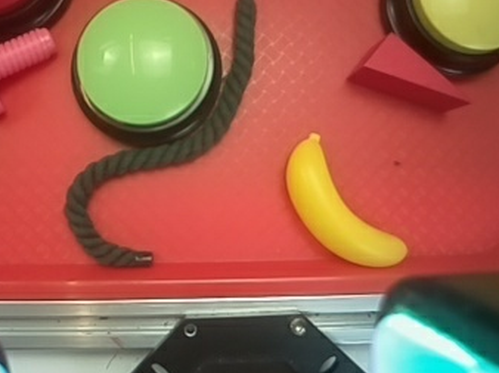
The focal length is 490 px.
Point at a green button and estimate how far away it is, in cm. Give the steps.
Pixel: (145, 49)
Edge pixels: (76, 61), (211, 61)
Size in the image = 211 - 76 = 135 px
Actual size ≈ 7.4 cm
Depth = focal length × actual size / size in the image = 490 × 7.4 / 135 = 26.9 cm
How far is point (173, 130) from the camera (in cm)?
27.8
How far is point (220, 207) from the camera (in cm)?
29.4
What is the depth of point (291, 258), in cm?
29.4
